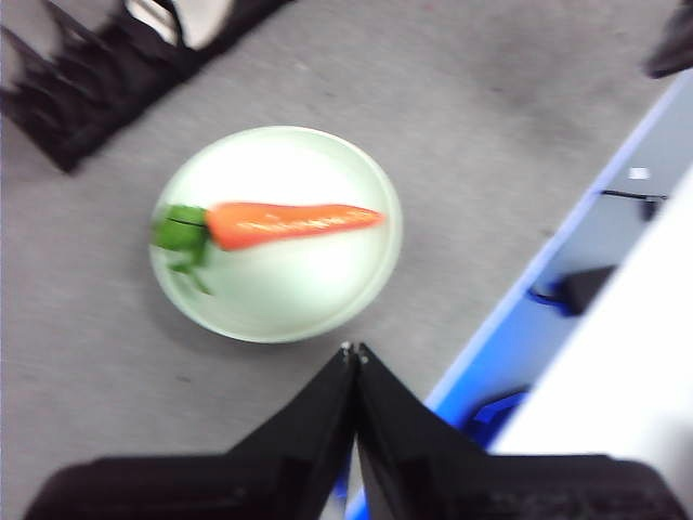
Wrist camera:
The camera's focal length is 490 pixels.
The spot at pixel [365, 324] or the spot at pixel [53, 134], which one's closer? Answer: The spot at pixel [365, 324]
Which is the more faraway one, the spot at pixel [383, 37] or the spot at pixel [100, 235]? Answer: The spot at pixel [383, 37]
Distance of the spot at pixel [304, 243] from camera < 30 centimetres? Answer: No
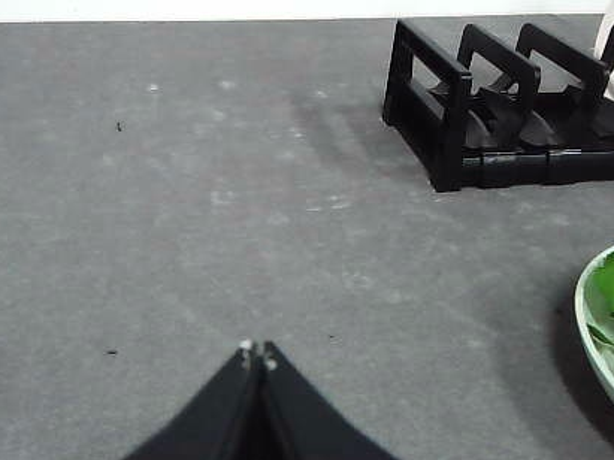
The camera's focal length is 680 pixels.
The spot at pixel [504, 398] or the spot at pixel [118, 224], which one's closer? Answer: The spot at pixel [504, 398]
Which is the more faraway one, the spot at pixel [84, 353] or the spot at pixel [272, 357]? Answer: The spot at pixel [84, 353]
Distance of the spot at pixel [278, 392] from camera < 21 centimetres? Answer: Yes
